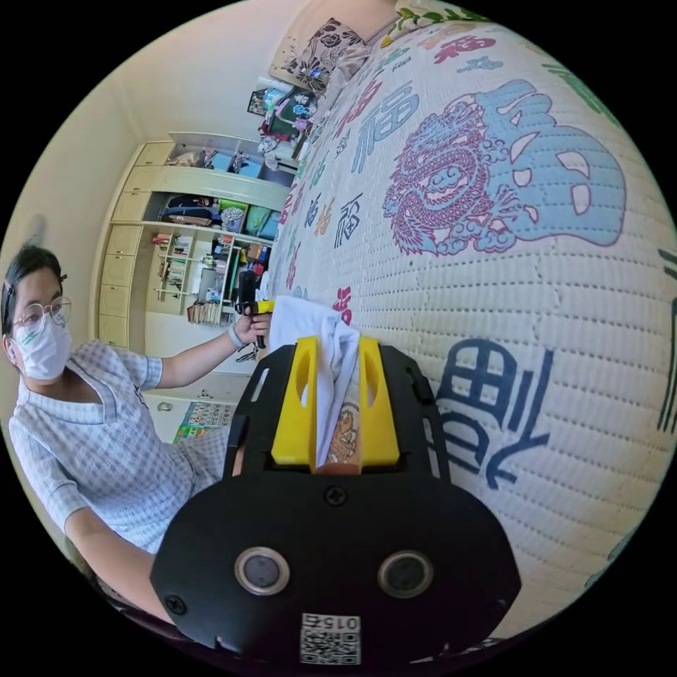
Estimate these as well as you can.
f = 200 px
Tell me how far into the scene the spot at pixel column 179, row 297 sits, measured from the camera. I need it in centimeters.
Roughly 237.5 centimeters from the viewpoint.

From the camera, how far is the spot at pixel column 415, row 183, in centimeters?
I'd say 13.0 centimeters.

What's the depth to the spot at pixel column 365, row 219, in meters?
Around 0.194 meters.

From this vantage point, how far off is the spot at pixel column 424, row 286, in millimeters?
About 124 millimeters.

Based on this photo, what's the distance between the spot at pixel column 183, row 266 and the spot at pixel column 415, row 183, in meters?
Estimated: 3.374 meters.

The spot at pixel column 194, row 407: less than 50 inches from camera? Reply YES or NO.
NO

